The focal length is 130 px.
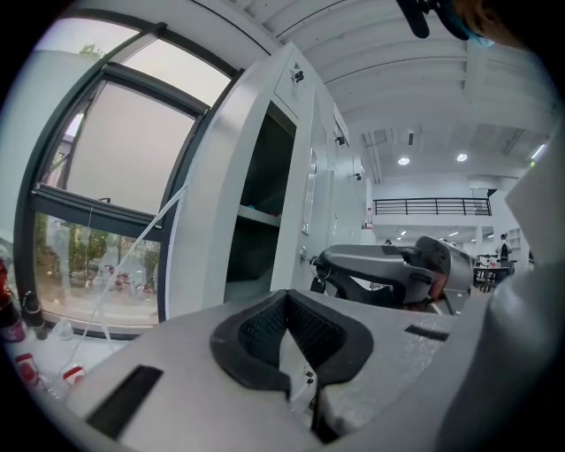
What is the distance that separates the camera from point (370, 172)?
5.437m

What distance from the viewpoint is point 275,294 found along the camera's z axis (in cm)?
10.0

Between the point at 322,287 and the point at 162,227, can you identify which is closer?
the point at 322,287

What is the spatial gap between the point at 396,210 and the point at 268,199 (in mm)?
7071

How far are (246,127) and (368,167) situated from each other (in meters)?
6.925

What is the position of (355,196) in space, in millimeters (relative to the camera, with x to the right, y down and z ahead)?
(407, -165, 685)

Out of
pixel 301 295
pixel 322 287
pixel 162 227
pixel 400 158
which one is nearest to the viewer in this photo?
pixel 301 295

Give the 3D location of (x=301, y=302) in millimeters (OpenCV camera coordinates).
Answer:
(13, 54, 85)

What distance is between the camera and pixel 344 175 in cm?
53.4

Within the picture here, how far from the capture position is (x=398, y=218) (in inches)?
197.48

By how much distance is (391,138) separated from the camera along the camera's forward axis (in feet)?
11.359

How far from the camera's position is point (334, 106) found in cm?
50.3

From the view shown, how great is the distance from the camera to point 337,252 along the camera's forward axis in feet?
0.406

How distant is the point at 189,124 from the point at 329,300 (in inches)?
45.25

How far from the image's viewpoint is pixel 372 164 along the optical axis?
4977 millimetres

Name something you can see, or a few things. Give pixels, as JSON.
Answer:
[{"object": "railed balcony", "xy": [431, 206]}]

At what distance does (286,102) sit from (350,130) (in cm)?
175.0

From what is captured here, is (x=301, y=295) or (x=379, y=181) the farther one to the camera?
(x=379, y=181)
